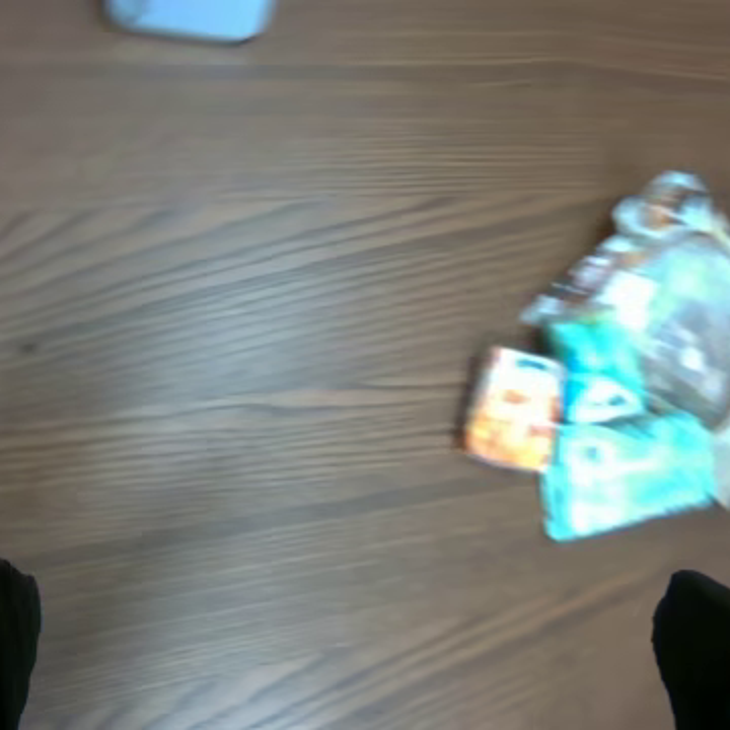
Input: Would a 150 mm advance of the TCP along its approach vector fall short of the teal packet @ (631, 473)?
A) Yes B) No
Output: A
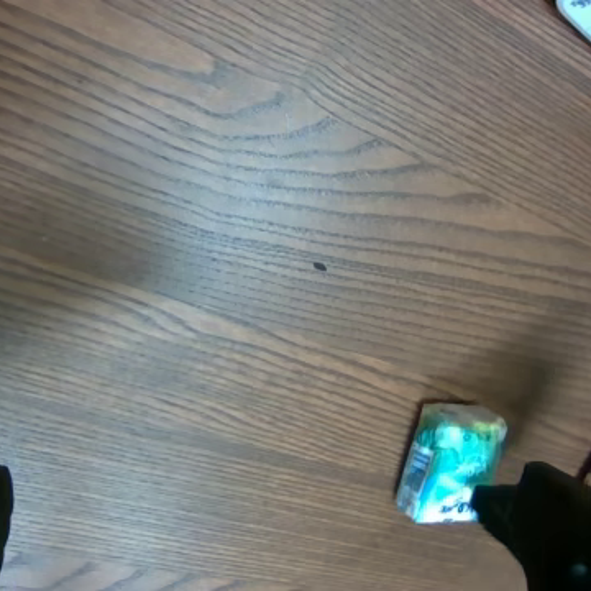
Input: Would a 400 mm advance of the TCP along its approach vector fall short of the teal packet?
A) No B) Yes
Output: A
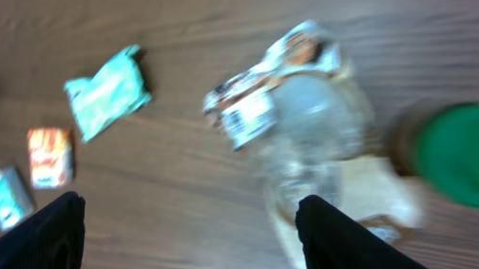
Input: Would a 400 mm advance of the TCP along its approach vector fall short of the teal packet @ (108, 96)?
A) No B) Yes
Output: A
